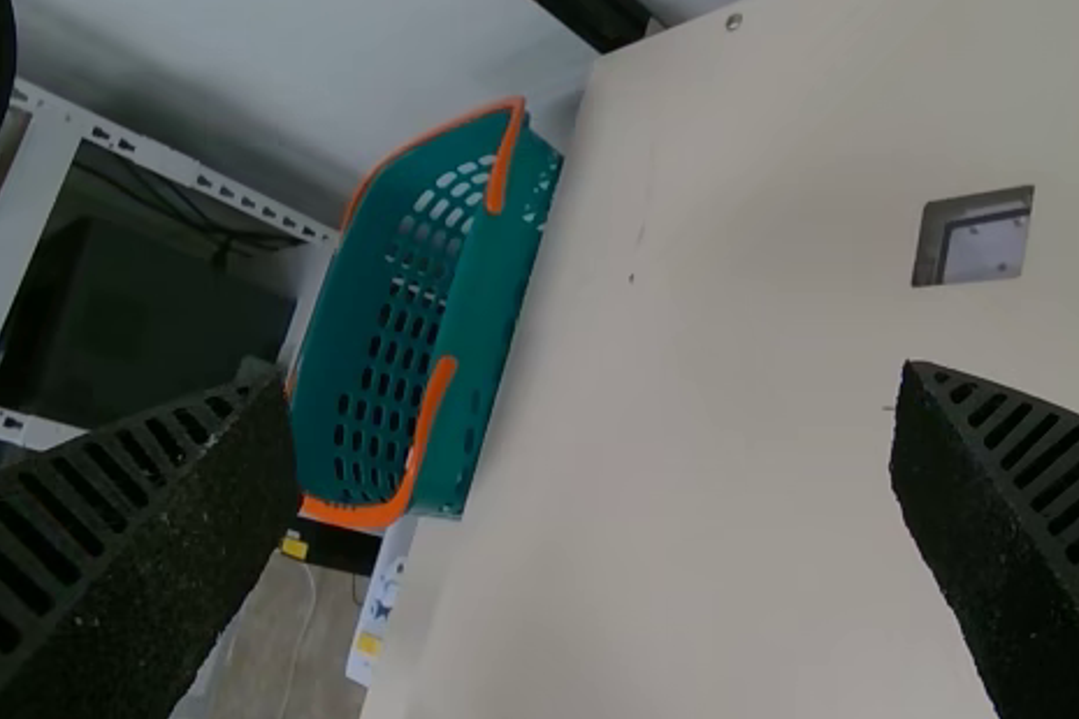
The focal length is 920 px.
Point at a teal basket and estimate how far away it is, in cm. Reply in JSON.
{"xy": [404, 349], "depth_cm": 93.7}
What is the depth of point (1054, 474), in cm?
9.0
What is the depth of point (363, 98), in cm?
112.6
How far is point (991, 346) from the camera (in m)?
0.45
